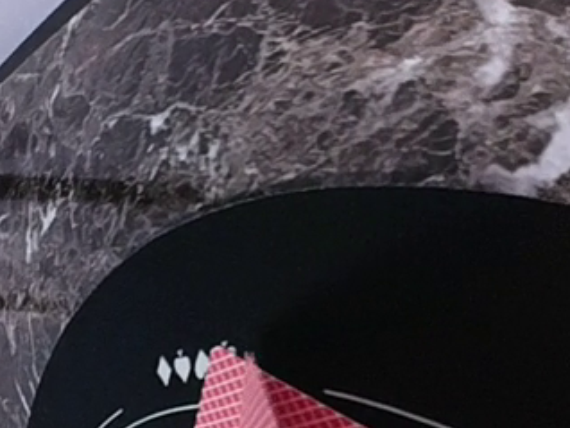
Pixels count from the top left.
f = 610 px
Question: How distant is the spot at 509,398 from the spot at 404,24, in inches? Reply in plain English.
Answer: A string stretched from the spot at 404,24 to the spot at 509,398 would measure 3.1 in.

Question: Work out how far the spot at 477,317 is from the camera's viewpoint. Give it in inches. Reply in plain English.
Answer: Measured from the camera, the spot at 477,317 is 4.3 in away.

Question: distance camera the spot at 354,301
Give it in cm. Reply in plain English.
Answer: The estimated depth of the spot at 354,301 from the camera is 13.0 cm.

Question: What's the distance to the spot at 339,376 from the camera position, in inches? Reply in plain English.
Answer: The z-distance from the camera to the spot at 339,376 is 5.2 in.

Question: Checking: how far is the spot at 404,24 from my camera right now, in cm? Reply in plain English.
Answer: The distance between the lens and the spot at 404,24 is 12.5 cm.

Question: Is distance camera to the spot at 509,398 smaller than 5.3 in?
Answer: yes

